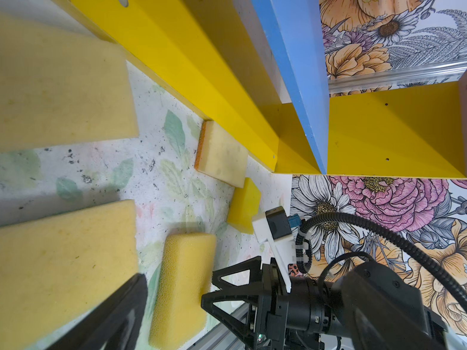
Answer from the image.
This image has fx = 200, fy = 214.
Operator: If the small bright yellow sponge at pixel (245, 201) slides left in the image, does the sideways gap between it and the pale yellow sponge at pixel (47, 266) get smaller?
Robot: yes
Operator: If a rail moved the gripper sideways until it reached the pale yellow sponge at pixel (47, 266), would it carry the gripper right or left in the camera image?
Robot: left
